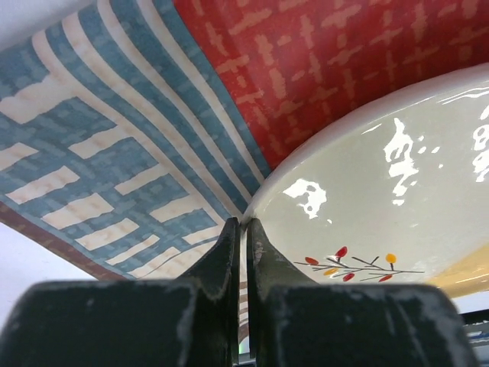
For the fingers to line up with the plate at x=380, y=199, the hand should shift 7 centimetres to the right.
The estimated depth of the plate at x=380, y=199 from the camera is 16 centimetres.
